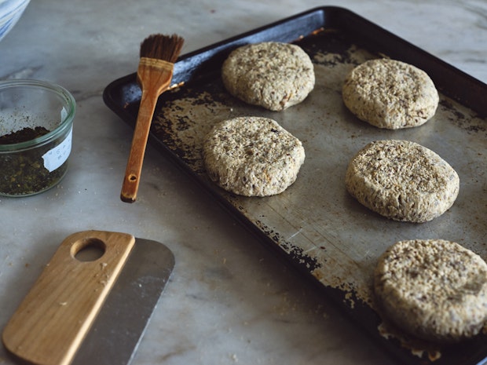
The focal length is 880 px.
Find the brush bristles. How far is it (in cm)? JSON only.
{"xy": [162, 47], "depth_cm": 87.8}
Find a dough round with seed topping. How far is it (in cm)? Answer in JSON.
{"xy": [402, 180], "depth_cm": 79.6}
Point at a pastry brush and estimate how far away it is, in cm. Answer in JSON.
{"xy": [151, 90], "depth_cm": 85.5}
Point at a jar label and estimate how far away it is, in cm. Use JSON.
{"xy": [58, 154], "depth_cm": 80.5}
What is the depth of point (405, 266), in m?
0.712
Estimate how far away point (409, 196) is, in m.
0.782
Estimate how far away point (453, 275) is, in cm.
70.4
